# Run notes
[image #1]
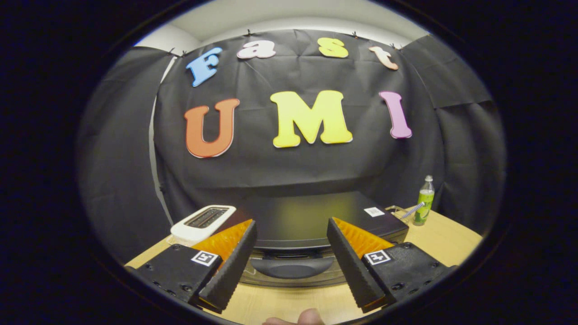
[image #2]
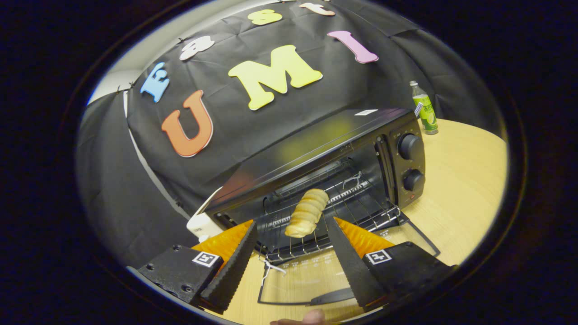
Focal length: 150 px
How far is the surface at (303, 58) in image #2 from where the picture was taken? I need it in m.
0.490 m
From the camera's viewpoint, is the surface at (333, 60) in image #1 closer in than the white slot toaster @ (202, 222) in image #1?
no
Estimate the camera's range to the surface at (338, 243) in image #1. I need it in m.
0.102 m
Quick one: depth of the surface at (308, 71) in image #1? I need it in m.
0.591 m
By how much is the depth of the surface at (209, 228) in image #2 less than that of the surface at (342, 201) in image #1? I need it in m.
0.104 m
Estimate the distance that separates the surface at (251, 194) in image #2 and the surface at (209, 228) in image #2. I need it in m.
0.166 m
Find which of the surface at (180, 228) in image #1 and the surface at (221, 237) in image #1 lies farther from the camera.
the surface at (180, 228) in image #1
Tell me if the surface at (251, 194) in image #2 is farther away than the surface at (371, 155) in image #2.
no
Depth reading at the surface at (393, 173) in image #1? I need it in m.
0.599 m
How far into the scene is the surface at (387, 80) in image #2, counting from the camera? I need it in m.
0.510 m
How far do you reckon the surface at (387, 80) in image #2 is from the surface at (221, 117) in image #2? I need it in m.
0.861 m
